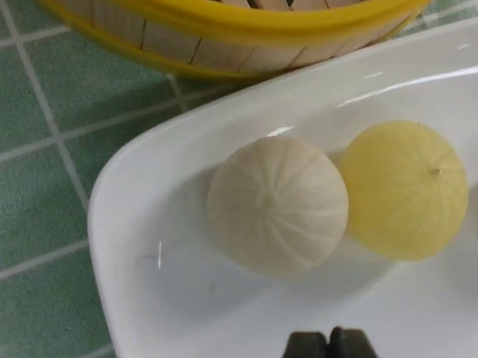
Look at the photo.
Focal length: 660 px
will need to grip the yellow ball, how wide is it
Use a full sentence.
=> To grasp the yellow ball, the gripper must open about 46 millimeters.
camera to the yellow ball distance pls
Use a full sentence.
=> The distance from the camera to the yellow ball comes out to 236 millimeters.
